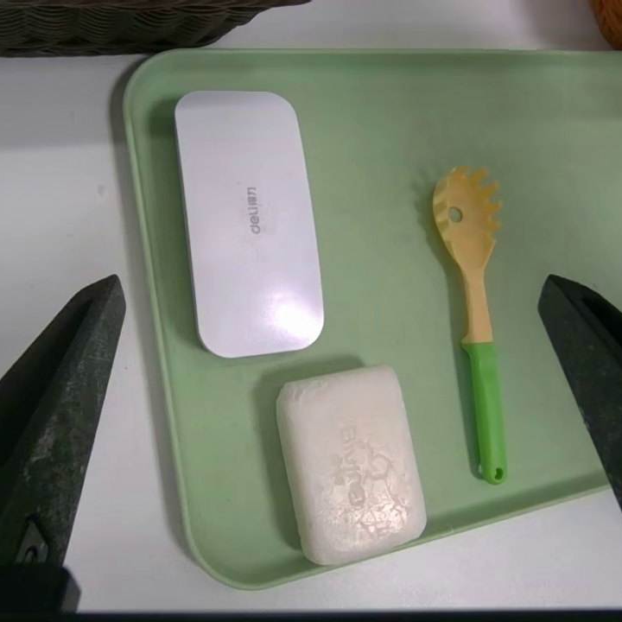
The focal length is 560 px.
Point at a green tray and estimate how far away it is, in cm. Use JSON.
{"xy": [599, 130], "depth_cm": 36.8}
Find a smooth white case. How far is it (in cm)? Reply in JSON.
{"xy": [250, 225], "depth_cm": 26.0}
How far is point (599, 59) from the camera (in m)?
0.369
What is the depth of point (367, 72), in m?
0.330
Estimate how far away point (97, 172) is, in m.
0.280
